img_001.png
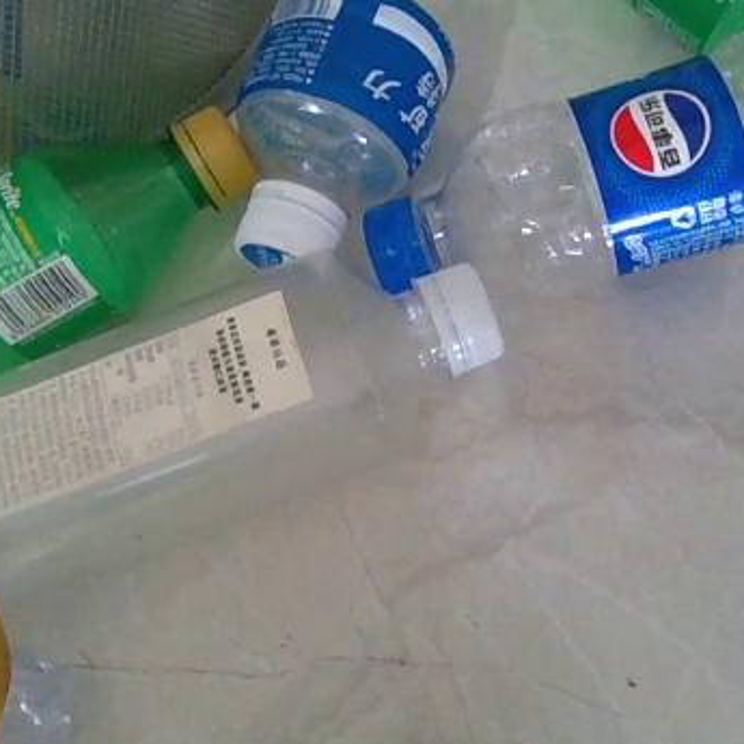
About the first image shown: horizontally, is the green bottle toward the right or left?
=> left
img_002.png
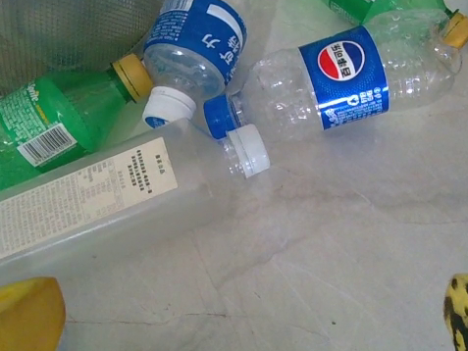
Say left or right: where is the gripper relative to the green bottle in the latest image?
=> right
